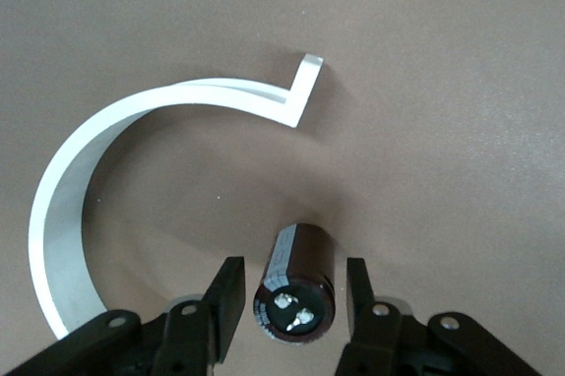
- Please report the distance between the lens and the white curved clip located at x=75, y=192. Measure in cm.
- ~16.8 centimeters
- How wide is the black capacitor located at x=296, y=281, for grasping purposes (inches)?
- ~1.0 inches
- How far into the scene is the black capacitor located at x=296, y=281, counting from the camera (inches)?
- ~5.2 inches
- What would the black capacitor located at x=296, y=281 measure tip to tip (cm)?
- ~5.0 centimeters
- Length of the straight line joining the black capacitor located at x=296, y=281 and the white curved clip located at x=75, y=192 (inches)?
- ~4.3 inches
